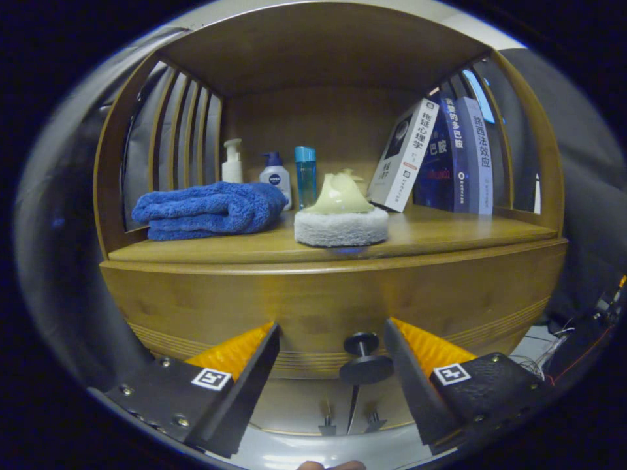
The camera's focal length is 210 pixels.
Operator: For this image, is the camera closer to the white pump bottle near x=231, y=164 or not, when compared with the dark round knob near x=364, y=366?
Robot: No
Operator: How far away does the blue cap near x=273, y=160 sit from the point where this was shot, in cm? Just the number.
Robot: 39.8
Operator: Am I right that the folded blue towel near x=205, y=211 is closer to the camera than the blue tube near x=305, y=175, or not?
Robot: Yes
